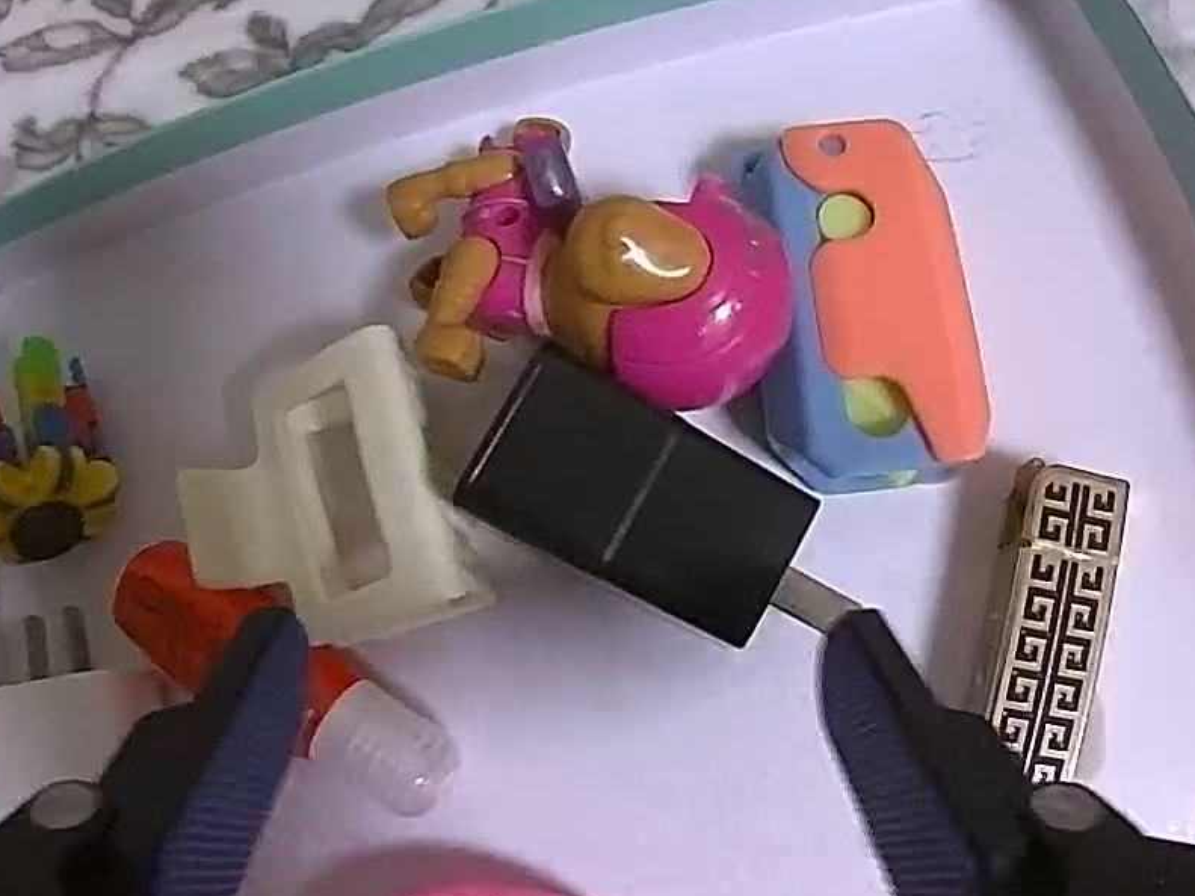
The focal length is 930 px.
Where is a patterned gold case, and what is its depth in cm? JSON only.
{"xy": [1053, 618], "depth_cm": 14.2}
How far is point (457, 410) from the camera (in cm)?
18.0
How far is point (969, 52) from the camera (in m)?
0.20
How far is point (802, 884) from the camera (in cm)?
15.0
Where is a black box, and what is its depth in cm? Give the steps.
Pixel: (638, 497)
Edges: (491, 421), (783, 581)
Apparent size = √((783 - 491)² + (581 - 421)²) = 333 px
True size ≈ 5.1 cm
Distance = focal length · true size / apparent size = 930 · 5.1 / 333 = 14.2 cm
